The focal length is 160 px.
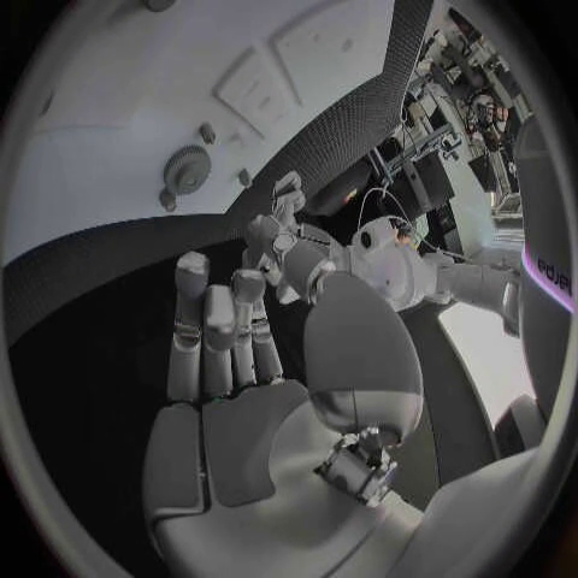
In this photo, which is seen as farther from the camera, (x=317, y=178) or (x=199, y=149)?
(x=317, y=178)

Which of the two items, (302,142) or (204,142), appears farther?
(302,142)

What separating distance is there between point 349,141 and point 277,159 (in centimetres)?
24.4

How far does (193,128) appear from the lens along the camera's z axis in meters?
0.120

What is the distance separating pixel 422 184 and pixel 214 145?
131.2 cm

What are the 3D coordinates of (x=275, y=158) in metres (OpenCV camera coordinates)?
(-0.018, -0.199, 0.274)

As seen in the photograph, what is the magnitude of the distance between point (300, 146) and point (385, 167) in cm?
102.8

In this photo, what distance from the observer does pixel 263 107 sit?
145mm

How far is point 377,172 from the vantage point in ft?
3.937

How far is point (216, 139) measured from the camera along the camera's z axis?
0.153 metres

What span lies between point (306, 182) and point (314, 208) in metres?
1.102

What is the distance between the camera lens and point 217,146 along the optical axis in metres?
0.164

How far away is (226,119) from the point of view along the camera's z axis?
138 millimetres

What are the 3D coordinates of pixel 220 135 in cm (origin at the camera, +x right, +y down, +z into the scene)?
(-7.6, -14.6, 15.3)

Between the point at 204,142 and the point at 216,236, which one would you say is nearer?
the point at 204,142

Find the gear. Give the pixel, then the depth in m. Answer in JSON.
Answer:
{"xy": [187, 169], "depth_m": 0.144}

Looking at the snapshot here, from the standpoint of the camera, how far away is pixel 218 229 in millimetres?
391

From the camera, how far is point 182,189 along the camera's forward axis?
0.522 ft
